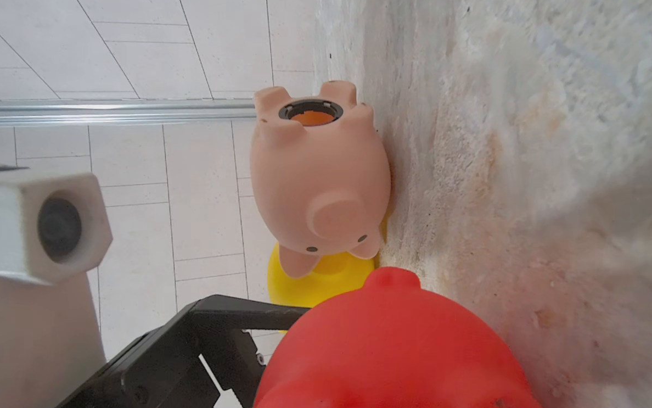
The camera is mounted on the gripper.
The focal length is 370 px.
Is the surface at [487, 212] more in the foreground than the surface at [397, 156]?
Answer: Yes
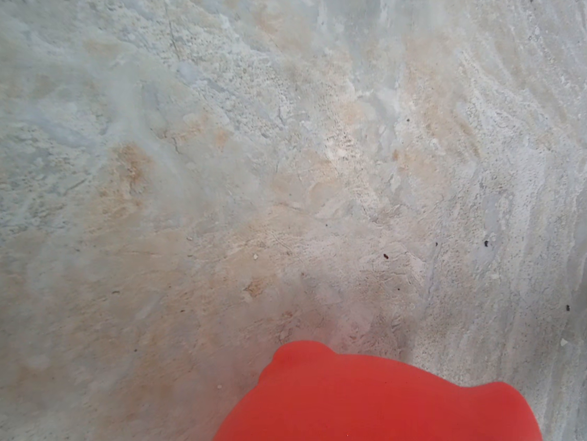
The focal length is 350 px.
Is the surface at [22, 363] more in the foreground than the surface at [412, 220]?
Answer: Yes
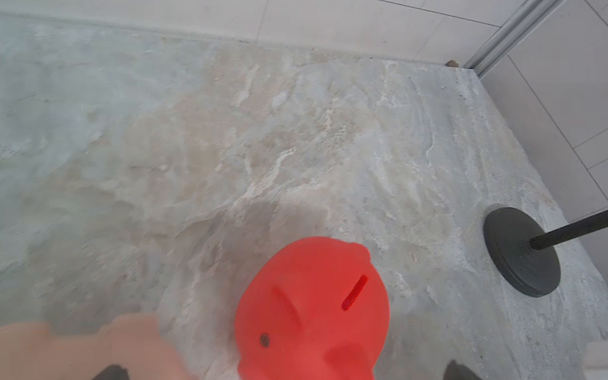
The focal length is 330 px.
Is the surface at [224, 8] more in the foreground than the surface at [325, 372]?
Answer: No
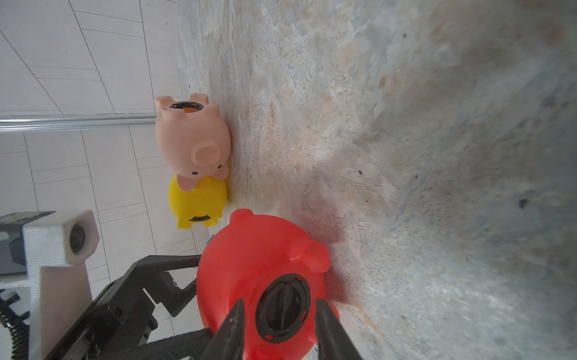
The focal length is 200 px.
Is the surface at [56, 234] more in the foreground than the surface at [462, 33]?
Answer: No
